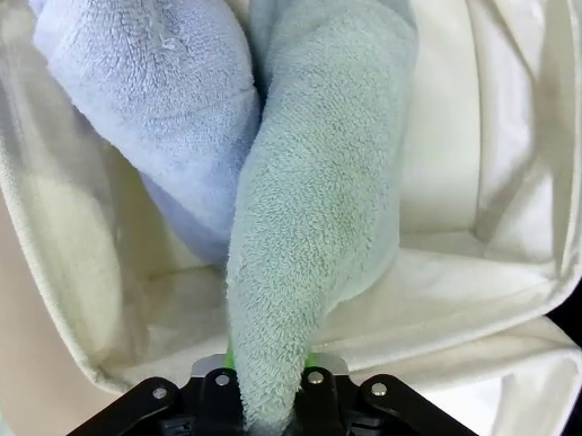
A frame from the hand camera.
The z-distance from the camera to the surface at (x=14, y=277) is 0.309 metres.
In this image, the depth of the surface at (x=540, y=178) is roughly 0.223 metres.
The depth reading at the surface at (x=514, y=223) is 0.239 metres.
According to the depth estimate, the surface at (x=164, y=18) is 0.138 metres from the camera.
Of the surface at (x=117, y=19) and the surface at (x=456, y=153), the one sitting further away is the surface at (x=456, y=153).
